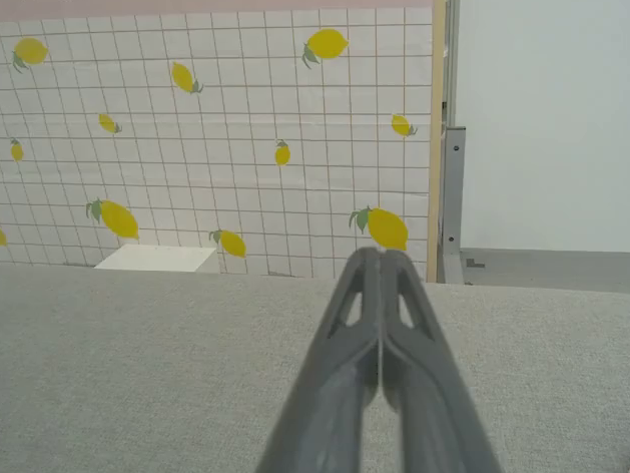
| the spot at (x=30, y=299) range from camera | 512mm. |
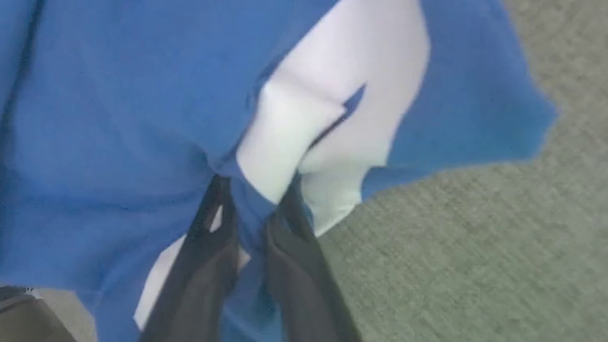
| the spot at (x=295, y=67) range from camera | 86mm. |
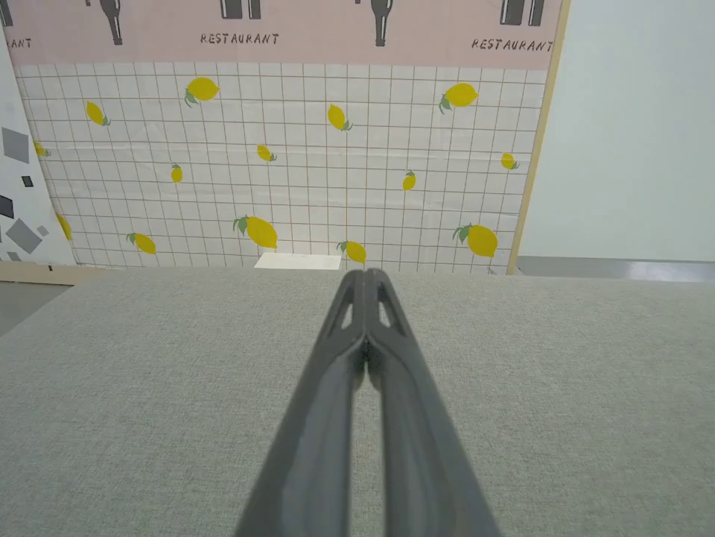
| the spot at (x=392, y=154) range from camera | 911mm. |
